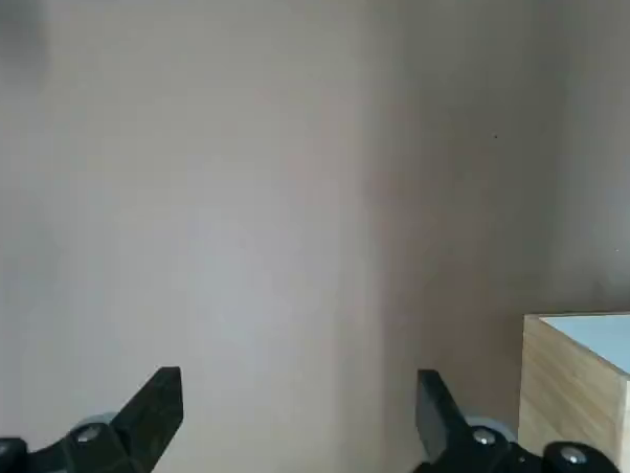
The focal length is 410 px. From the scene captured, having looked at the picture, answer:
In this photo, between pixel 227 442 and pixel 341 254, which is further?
pixel 227 442

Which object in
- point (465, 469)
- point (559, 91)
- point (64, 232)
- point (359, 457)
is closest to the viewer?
point (465, 469)

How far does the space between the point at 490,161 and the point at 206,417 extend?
0.57m

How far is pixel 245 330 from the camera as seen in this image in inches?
23.97

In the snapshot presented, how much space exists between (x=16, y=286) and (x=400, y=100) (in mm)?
623

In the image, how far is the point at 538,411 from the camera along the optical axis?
566 millimetres

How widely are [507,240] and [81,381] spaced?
67.9cm

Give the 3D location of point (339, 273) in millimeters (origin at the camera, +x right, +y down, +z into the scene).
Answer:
(36, 54, 595)

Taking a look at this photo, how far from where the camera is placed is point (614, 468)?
0.08 metres

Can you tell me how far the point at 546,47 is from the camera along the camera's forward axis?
1.794 ft

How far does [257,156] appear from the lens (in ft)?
1.89

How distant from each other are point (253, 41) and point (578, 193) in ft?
1.65

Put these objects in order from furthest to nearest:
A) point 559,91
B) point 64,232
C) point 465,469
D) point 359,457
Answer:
point 359,457, point 64,232, point 559,91, point 465,469

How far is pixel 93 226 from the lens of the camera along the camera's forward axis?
59.3 centimetres

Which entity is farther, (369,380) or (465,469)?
(369,380)

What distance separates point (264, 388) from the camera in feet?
2.04

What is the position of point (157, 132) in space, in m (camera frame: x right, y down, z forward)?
(-0.220, -0.146, 0.573)

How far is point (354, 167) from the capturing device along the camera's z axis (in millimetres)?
574

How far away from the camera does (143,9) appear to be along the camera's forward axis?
552 mm

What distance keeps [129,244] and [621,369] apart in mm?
634

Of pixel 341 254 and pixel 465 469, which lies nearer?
pixel 465 469

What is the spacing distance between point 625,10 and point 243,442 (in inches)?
32.52

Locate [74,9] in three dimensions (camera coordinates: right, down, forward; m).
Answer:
(-0.323, -0.305, 0.555)
